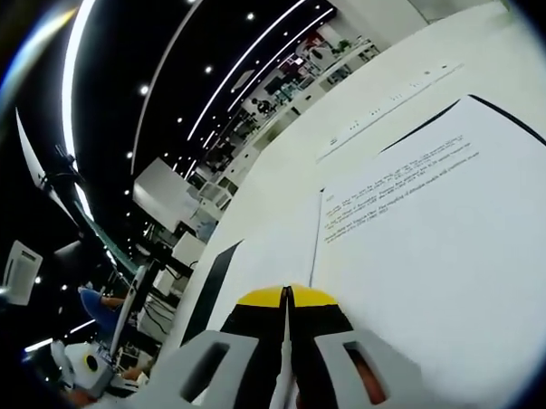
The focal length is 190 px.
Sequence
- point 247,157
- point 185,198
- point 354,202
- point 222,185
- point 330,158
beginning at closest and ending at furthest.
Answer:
1. point 354,202
2. point 330,158
3. point 247,157
4. point 222,185
5. point 185,198

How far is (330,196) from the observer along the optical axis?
0.650 feet

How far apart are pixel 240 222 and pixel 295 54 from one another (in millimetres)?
5068

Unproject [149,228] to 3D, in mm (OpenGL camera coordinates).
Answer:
(-3542, -683, -4651)

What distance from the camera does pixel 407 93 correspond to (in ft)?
0.653

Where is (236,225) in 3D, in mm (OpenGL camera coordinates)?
(-87, -51, -452)

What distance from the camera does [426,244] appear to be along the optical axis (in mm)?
77

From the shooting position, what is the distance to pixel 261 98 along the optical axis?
17.481 ft

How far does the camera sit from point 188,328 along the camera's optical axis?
28.5 cm

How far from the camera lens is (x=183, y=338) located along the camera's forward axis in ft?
0.900

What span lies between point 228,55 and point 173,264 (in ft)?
16.175

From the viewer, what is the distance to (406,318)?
0.206 ft

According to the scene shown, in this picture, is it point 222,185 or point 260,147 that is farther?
point 222,185

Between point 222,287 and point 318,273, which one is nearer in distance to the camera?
point 318,273

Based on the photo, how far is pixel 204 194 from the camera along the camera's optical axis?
3210mm

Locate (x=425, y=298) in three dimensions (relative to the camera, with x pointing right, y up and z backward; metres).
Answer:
(0.071, -0.045, -0.061)

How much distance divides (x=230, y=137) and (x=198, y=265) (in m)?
5.307

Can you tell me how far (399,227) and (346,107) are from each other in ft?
1.257

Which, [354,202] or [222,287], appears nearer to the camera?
[354,202]

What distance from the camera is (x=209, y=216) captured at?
12.606ft

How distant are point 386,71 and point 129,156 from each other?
4.488m

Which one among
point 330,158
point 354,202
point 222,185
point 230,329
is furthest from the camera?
point 222,185

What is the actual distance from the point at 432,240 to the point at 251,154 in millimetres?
2531
